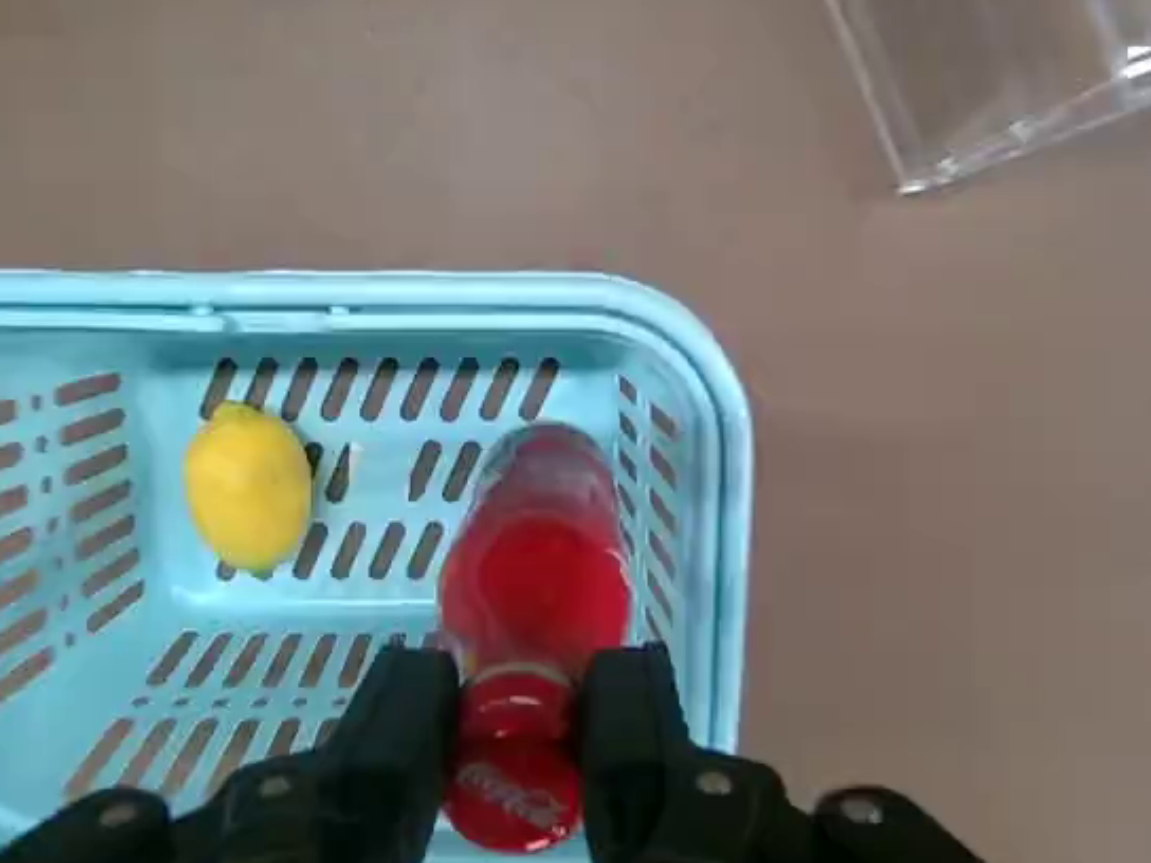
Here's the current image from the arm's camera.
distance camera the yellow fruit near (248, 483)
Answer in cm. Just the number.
39.7
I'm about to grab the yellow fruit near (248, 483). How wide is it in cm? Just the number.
6.2
